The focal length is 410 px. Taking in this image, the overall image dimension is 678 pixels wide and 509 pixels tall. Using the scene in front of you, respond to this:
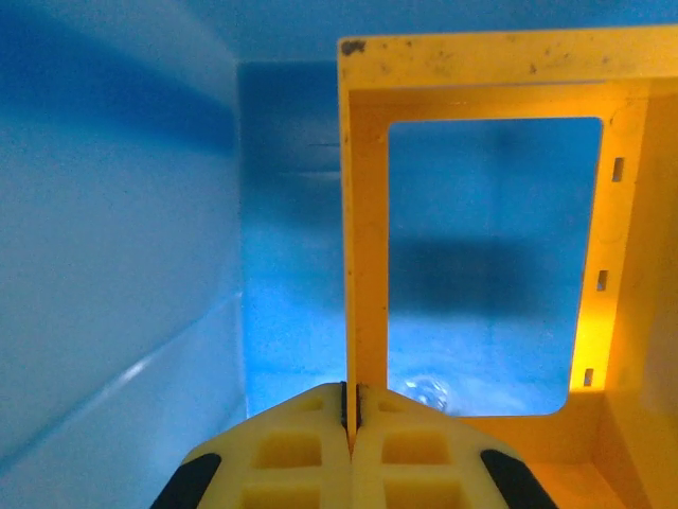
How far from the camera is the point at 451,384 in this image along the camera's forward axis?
0.459 ft

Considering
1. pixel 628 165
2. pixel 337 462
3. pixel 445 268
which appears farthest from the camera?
pixel 445 268

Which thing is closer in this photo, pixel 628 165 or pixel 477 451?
pixel 477 451

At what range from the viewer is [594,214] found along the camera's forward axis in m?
0.116

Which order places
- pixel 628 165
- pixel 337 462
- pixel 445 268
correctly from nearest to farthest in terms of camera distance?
pixel 337 462 < pixel 628 165 < pixel 445 268

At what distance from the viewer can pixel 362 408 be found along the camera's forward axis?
77 mm

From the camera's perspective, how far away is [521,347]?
136mm

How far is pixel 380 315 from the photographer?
0.126m

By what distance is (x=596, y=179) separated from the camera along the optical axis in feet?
0.375

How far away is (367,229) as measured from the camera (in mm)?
119

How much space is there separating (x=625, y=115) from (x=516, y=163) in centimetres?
3.0

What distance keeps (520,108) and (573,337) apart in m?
0.075

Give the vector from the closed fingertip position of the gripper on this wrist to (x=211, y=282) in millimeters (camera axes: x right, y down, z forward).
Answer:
(-39, -27, 23)

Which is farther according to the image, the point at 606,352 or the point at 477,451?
the point at 606,352

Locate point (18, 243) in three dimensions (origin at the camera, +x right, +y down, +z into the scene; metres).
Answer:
(-0.046, -0.002, 0.058)

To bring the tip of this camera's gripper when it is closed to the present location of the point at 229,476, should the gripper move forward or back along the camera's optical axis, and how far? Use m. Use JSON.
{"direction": "back", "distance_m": 0.035}

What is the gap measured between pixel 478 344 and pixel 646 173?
2.69 inches

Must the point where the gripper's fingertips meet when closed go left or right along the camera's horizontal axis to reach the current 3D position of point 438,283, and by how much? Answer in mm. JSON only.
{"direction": "right", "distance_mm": 29}

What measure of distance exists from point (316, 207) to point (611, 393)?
0.108 meters

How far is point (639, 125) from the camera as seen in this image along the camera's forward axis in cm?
10.5

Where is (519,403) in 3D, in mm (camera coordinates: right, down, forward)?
(60, 50, 139)

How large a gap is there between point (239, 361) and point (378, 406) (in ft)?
0.245

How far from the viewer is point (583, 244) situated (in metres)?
0.129

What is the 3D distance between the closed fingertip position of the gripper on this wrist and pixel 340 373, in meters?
0.049

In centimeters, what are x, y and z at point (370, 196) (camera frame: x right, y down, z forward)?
(0.8, -1.7, 11.7)

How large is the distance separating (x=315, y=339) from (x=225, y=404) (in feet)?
0.115

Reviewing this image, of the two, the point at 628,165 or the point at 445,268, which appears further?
the point at 445,268
